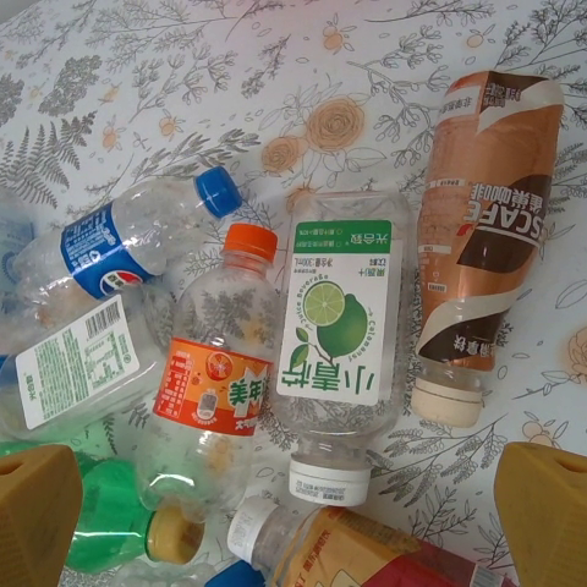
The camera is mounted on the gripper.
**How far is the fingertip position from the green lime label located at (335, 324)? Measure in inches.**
About 6.0 in

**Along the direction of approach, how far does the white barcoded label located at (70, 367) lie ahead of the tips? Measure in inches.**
About 7.2 in

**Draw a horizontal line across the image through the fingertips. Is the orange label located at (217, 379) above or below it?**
Above

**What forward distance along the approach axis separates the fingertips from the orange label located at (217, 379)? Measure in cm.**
About 13.2 cm

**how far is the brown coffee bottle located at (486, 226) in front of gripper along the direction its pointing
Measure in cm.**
About 13.3 cm

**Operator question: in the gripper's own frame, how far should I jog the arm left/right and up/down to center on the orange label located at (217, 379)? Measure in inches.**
Left 1.4 in and down 3.0 in

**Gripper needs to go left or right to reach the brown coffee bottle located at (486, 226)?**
Right

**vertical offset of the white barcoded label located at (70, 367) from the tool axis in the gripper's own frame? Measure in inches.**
Down 4.1 in

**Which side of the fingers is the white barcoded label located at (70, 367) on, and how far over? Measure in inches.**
Left 5.4 in

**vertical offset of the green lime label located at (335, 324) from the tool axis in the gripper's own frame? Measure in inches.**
Down 1.9 in

